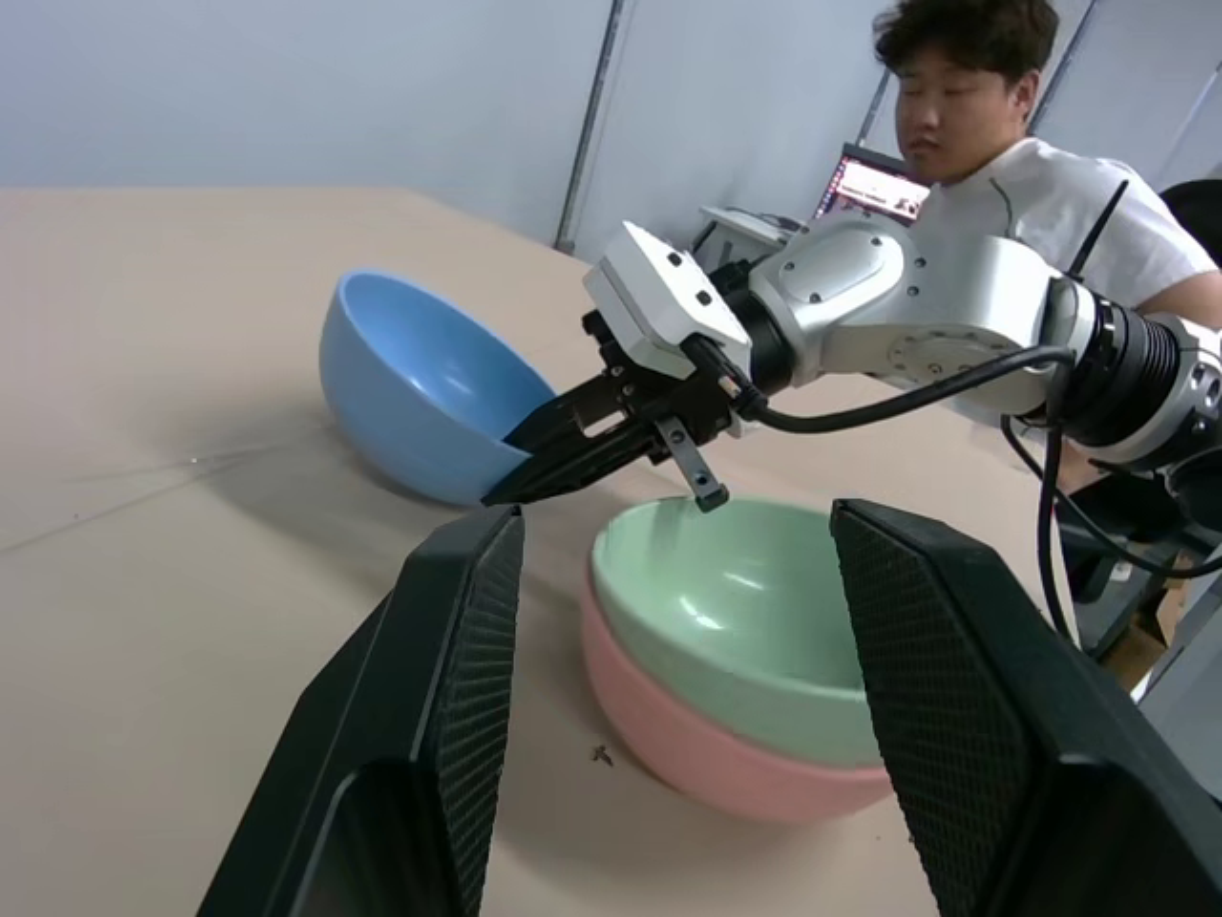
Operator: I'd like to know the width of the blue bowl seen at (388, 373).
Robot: approximately 9.9 cm
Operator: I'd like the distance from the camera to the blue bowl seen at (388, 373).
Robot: approximately 29.0 cm
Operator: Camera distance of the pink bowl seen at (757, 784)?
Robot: approximately 21.2 cm
